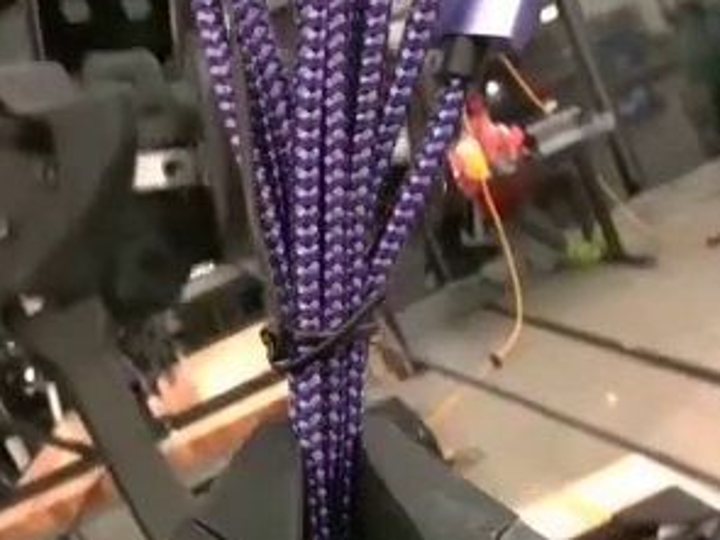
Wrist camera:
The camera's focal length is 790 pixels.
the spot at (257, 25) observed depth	9 centimeters
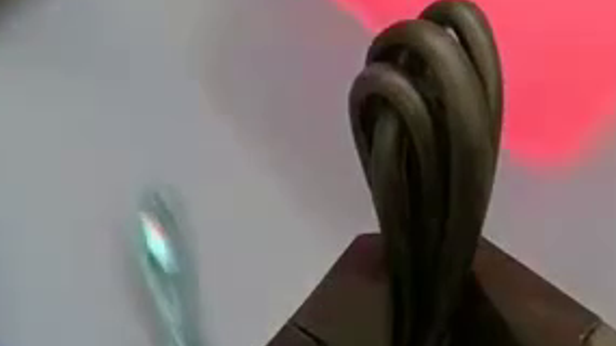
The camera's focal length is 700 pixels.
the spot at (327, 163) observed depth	38 centimeters
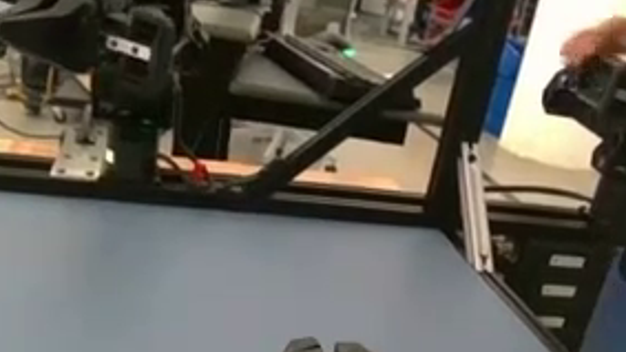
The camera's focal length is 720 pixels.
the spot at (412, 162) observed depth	90 centimeters
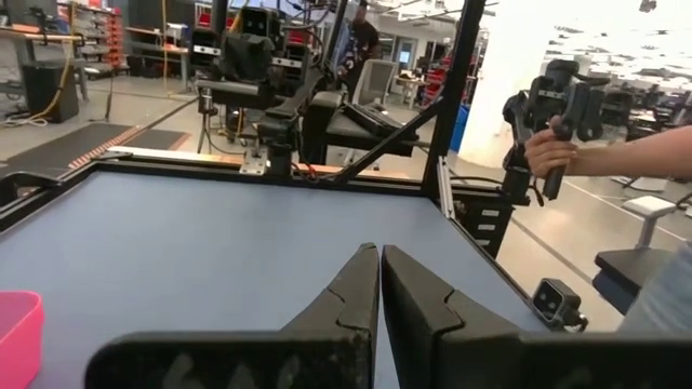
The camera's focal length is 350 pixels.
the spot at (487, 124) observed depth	400 centimeters
